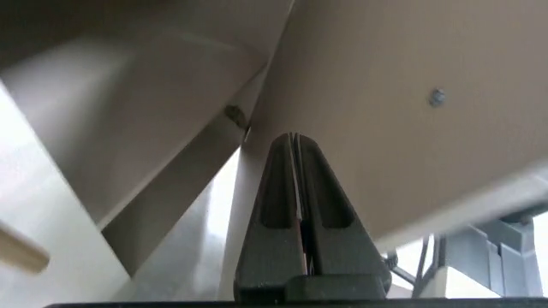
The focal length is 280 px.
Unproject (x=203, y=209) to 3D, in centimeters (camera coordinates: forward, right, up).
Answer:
(76.8, -19.3, -14.2)

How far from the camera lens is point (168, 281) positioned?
0.651 m

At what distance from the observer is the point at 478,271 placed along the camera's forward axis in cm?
34.1

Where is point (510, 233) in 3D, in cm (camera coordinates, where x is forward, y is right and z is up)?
(37.5, 32.1, -10.3)

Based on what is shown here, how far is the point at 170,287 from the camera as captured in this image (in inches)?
25.54

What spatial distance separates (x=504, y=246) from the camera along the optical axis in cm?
36.2

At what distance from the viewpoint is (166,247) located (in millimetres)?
691

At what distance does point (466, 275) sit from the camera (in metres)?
0.334

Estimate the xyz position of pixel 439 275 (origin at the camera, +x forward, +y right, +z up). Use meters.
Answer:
(0.339, 0.203, -0.144)

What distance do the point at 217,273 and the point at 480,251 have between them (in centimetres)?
56.1

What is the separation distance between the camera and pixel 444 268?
338 millimetres

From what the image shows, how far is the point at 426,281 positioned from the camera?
0.359m

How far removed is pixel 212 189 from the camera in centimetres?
80.7
